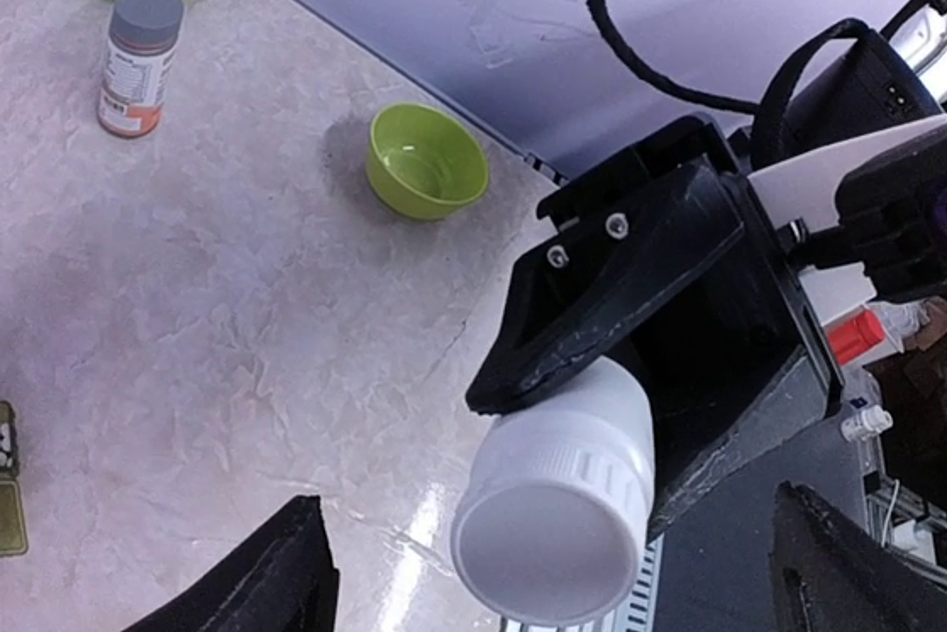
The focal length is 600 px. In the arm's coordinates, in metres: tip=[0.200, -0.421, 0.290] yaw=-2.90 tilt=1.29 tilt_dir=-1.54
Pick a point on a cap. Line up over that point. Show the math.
Cap: at (148, 11)
Where the gripper would land: (551, 527)
Gap right in the picture ≈ -0.200 m
Gap up in the picture ≈ 0.299 m
Picture right, in the arm's axes = (cos(yaw), sin(yaw)) = (cos(-2.90), sin(-2.90)) = (-0.971, -0.239)
Picture up, in the arm's axes = (-sin(yaw), cos(yaw)) = (0.239, -0.971)
Move = gap right × picture right + gap up × picture up = -0.200 × (-0.971, -0.239) + 0.299 × (0.239, -0.971) = (0.266, -0.243) m
Target = tip + move = (0.200, -0.421) + (0.266, -0.243) = (0.466, -0.664) m
Length of the move = √(0.266² + (-0.243)²) = 0.360 m
Lined up before moving (within 0.02 m)? 0.360 ≥ 0.02, so no
